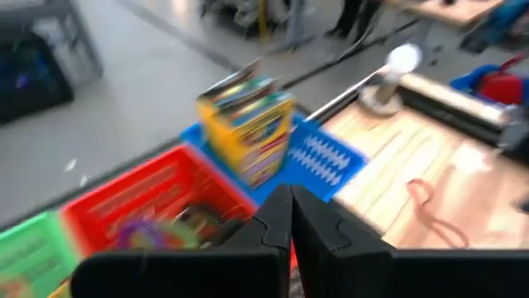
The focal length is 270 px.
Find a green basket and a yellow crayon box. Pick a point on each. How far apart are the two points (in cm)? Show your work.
Green basket: at (39, 259), depth ≈ 20.5 cm
Yellow crayon box: at (245, 110), depth ≈ 23.3 cm
Gap in the image plane ≈ 19.7 cm
Depth gap = 23.3 - 20.5 = 2.8 cm
Straight-line distance = sqrt(gap in the image plane^2 + depth gap^2) = sqrt(19.7^2 + 2.8^2) = 19.9 cm
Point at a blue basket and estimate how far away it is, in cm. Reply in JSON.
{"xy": [322, 162], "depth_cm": 29.5}
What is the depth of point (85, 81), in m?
2.237
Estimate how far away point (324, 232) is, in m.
0.066
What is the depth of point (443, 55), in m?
2.869
